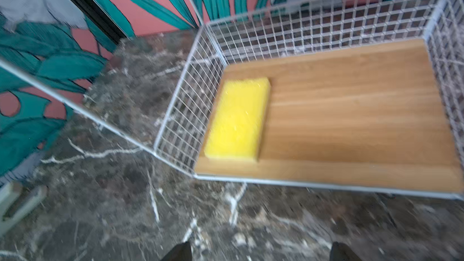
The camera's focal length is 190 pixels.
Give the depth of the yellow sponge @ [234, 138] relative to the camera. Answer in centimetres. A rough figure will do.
About 24 centimetres
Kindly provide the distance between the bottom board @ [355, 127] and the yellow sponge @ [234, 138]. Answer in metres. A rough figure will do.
About 0.15 metres
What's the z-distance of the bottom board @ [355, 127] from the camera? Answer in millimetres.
About 220 millimetres
